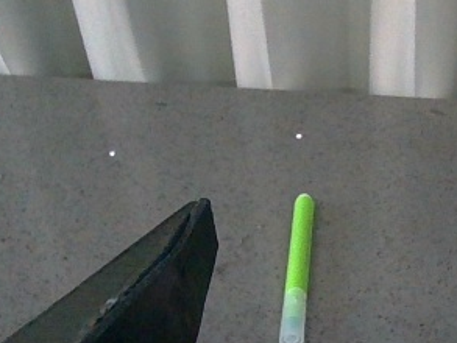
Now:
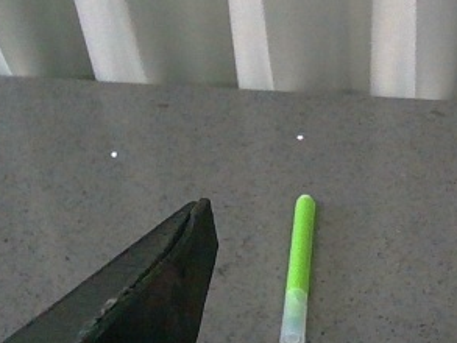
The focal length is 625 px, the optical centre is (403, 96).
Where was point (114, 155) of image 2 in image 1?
[112, 154]
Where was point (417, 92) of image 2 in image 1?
[416, 91]
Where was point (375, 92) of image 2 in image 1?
[374, 91]
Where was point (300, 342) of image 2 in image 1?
[299, 341]
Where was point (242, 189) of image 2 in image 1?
[241, 188]
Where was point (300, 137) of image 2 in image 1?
[298, 136]
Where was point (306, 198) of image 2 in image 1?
[305, 197]
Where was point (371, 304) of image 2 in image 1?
[371, 304]
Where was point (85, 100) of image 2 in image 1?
[82, 99]
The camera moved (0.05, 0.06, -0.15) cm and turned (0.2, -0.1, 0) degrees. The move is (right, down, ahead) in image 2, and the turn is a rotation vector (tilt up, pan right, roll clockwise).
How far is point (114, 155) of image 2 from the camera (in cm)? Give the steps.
Same point in image 1: (112, 154)
Lens distortion: small
Without the rotation = (112, 154) rotated by (-0.2, 0.1, 0) degrees = (113, 156)
Disparity in x = 113 - 114 = -1 px, too small to triangulate
Depth ~ 56.6 cm
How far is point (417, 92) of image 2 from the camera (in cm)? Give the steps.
Same point in image 1: (416, 91)
Lens distortion: small
Without the rotation = (416, 91) rotated by (-0.2, 0.1, 0) degrees = (417, 93)
Disparity in y = 93 - 92 = 1 px, too small to triangulate
Depth ~ 66.2 cm
